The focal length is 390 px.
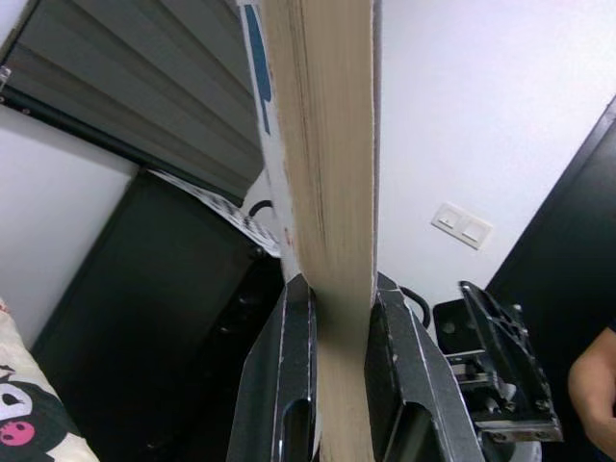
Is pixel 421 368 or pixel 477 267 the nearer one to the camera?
pixel 421 368

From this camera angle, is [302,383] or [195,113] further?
[195,113]

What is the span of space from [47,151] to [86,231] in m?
0.232

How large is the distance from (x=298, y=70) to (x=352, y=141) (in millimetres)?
16

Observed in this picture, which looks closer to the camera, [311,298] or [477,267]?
[311,298]

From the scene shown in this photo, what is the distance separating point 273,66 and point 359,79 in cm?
1.7

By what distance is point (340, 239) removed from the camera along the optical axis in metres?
0.080

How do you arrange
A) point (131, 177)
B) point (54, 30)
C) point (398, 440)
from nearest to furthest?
1. point (398, 440)
2. point (54, 30)
3. point (131, 177)

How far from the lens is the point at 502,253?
1178 millimetres

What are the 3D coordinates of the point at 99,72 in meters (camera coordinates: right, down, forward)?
(-0.444, -0.330, 0.816)

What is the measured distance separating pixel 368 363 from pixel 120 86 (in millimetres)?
957

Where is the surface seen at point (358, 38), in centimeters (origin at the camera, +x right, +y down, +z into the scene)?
(0.8, -3.2, 6.5)

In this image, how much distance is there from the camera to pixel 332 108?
0.071m

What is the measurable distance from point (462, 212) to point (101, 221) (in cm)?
105.4

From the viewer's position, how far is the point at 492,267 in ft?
3.889

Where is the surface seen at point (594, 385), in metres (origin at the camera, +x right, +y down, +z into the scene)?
(0.637, 0.351, 0.872)

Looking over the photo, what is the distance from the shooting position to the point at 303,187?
80mm

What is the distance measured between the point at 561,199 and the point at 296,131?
1260 millimetres

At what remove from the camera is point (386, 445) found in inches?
2.71

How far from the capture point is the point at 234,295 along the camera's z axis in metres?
0.875

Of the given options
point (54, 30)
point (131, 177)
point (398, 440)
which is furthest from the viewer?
point (131, 177)

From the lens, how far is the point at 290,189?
0.081 m

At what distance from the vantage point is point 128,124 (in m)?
0.925
